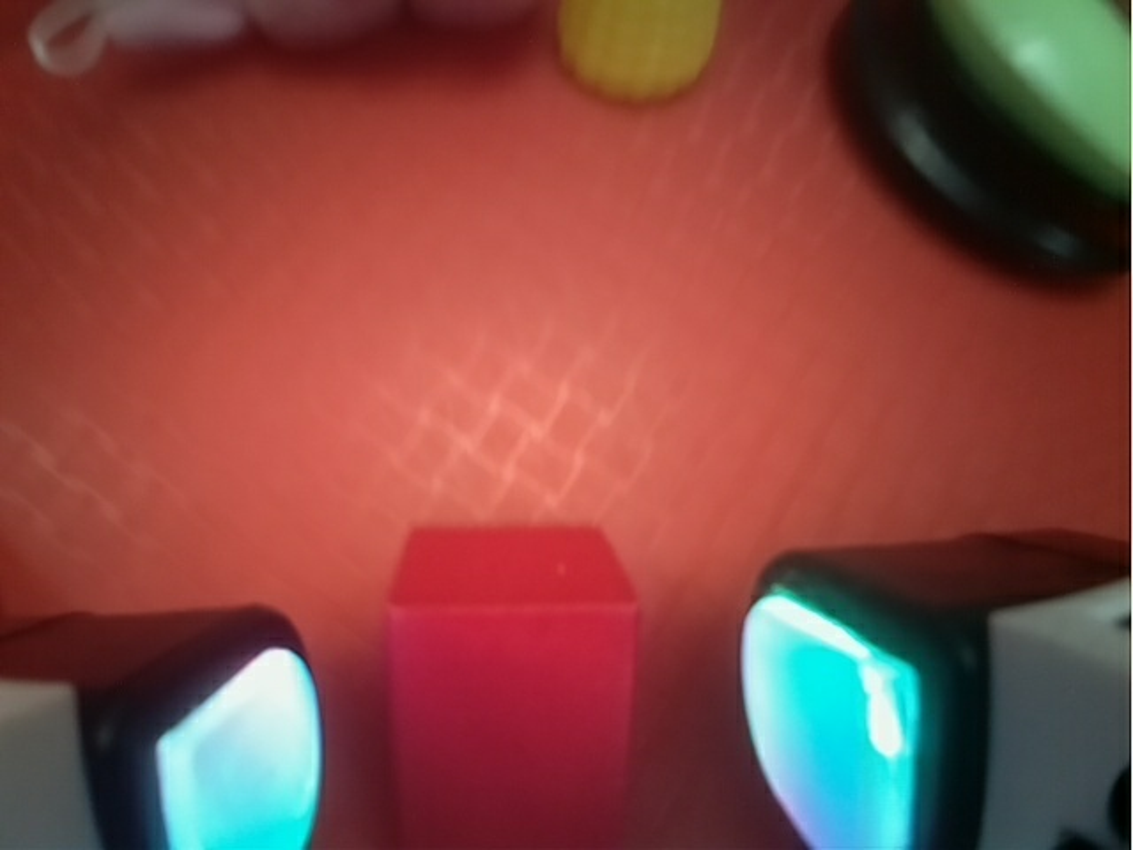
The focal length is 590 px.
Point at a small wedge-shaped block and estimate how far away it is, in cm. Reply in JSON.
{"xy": [512, 684], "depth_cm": 6.6}
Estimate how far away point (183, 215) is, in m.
0.103
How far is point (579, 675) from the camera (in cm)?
6.6
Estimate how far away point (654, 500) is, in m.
0.097
